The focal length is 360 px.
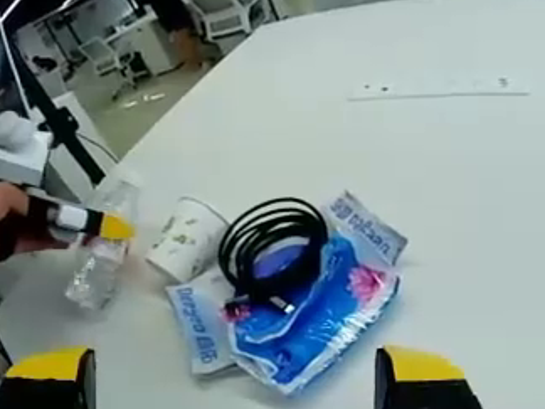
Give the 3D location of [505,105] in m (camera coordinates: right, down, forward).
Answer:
(0.324, -0.130, 0.398)

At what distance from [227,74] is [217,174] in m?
0.435

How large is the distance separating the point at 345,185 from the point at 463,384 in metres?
0.334

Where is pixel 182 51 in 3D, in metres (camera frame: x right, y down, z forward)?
(-0.970, -1.719, 3.631)

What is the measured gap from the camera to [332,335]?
25.4 centimetres

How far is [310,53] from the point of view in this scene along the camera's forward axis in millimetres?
766

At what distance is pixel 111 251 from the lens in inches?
14.59

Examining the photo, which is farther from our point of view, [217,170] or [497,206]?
[217,170]

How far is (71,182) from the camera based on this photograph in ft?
5.993

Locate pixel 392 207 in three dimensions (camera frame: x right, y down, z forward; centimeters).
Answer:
(12.4, 0.4, 35.3)

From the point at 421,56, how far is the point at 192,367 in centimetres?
61.2

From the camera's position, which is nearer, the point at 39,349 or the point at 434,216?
the point at 434,216

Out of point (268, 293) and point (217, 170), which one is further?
point (217, 170)

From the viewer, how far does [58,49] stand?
4170 mm

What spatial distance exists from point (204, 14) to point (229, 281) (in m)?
3.109

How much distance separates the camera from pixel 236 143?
1.846 feet

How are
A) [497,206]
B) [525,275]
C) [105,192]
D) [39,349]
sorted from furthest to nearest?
[105,192], [39,349], [497,206], [525,275]

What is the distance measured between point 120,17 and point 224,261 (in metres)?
5.400

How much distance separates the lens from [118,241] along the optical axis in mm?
373

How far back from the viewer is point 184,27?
345.0 centimetres

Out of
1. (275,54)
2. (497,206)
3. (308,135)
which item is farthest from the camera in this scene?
(275,54)

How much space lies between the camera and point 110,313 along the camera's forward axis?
0.372 metres

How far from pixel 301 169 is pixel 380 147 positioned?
10.5 cm
